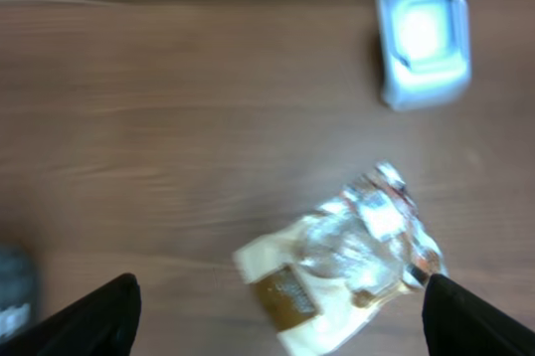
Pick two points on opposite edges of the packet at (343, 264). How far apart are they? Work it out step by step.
True size ≈ 21.6 cm
Edges: (267, 311), (418, 219)
Size in pixels = √((418 - 267)² + (311 - 219)²) = 177 px
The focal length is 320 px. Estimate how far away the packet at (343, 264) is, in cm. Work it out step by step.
Distance = focal length · true size / size in pixels = 320 · 21.6 / 177 = 39.1 cm
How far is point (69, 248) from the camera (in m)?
0.44
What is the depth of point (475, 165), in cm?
42.2
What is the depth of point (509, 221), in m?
0.41
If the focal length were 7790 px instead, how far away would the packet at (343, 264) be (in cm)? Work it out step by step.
Distance = focal length · true size / size in pixels = 7790 · 21.6 / 177 = 950.6 cm
